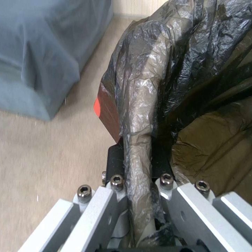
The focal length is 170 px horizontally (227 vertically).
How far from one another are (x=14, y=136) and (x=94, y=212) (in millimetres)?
664

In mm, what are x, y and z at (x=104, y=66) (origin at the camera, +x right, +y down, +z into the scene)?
(-103, -217, 833)

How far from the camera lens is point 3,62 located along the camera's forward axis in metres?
0.489

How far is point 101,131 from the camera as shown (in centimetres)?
61.9

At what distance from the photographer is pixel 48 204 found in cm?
47.7

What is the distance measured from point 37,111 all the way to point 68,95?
0.144m

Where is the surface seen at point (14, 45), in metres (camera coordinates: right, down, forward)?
(-0.299, -0.162, 0.448)

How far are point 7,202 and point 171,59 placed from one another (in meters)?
0.553

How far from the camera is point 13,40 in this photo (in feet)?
1.445

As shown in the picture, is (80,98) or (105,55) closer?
(80,98)

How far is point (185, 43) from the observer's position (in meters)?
0.138

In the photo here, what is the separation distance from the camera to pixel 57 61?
1.622ft

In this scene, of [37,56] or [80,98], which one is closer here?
[37,56]

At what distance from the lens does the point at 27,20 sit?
432 millimetres

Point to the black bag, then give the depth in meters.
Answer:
(197, 69), 0.144 meters

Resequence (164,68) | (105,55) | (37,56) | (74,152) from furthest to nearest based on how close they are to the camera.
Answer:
(105,55)
(74,152)
(37,56)
(164,68)

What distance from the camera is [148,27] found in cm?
13.8

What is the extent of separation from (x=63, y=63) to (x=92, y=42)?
268mm
